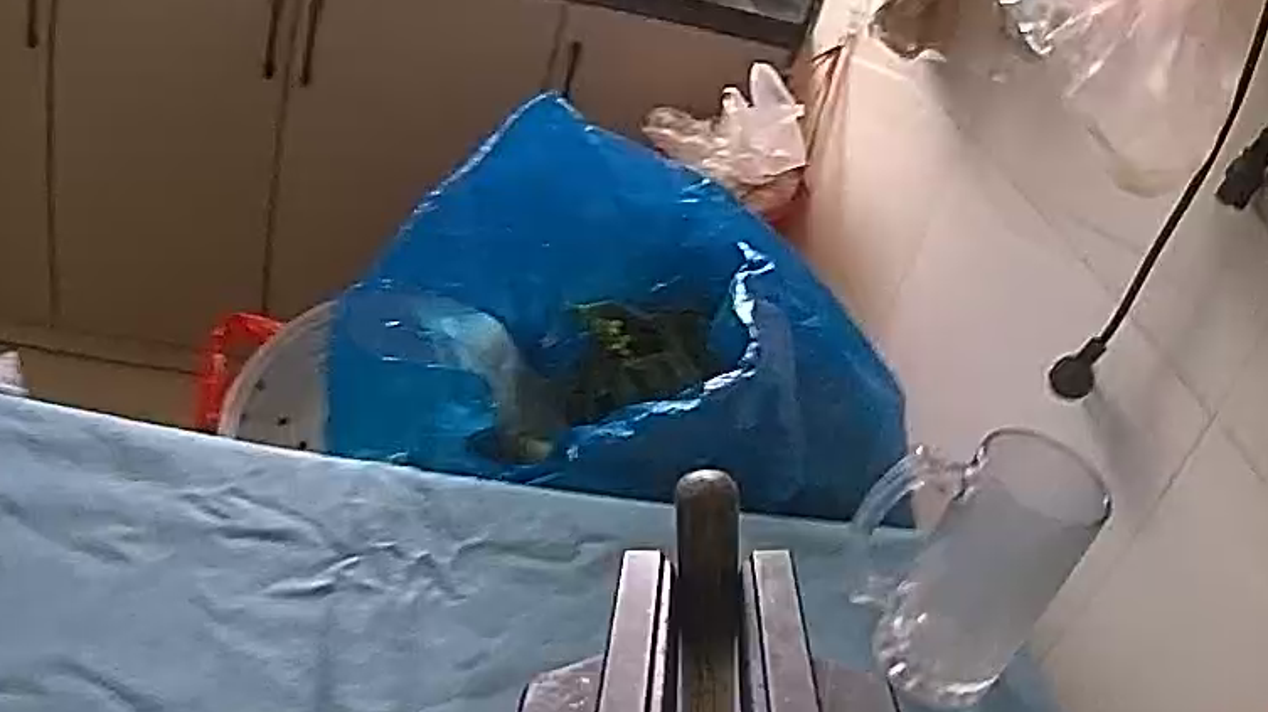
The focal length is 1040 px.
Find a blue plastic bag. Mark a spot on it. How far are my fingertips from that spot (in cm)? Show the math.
Where the fingertips would meet: at (706, 585), depth ~ 13.1 cm
Blue plastic bag: at (563, 217), depth ~ 81.6 cm
Ahead = object depth - fingertip depth = 81.6 - 13.1 = 68.5 cm
Right of the fingertips ~ -11.5 cm
Down from the fingertips ~ -11.3 cm
Distance = sqrt(ahead**2 + right**2 + down**2) = sqrt(68.5**2 + (-11.5)**2 + (-11.3)**2) = 70.4 cm
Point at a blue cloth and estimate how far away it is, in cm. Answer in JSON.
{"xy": [66, 643], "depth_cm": 40.8}
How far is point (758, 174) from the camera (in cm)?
127.1
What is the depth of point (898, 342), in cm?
107.8
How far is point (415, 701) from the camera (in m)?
0.461
